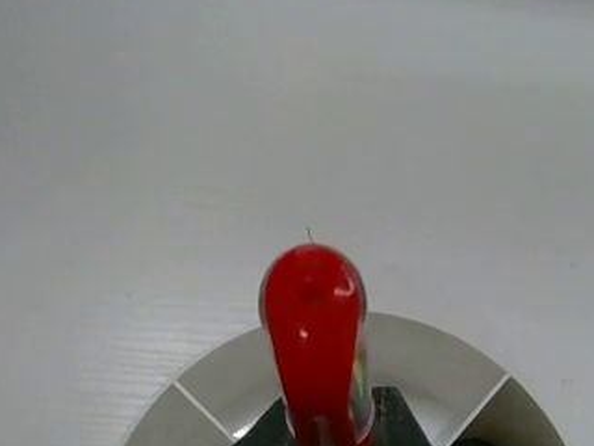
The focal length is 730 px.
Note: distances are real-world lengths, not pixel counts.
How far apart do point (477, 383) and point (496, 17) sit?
0.24 m

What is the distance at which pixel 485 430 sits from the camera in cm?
23.1

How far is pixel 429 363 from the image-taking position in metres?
0.22

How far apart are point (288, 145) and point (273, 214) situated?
3.8cm

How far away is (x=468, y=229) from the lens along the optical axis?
0.34m

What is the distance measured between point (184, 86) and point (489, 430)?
0.23 meters

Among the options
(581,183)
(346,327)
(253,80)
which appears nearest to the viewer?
(346,327)

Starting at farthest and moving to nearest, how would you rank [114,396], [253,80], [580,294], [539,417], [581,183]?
[253,80]
[581,183]
[580,294]
[114,396]
[539,417]

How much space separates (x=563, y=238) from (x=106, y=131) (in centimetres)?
22.5

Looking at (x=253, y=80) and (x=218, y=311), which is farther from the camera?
(x=253, y=80)

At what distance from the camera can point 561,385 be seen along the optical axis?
310 mm

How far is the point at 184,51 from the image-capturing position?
1.266 feet

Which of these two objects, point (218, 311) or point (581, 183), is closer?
point (218, 311)

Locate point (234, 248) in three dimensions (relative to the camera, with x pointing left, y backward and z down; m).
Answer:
(0.028, -0.339, 0.012)

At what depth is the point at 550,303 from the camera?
327 mm

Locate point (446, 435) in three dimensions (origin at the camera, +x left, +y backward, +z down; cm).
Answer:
(-4.5, -21.2, 6.4)

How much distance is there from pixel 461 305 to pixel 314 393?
25.1cm

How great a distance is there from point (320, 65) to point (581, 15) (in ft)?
0.49

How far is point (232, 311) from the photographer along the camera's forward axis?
0.33 meters

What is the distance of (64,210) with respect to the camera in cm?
34.7

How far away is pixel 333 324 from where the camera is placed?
0.08m

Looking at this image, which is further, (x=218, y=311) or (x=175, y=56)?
(x=175, y=56)

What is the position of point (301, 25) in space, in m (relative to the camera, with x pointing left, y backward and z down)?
(-0.003, -0.394, -0.101)
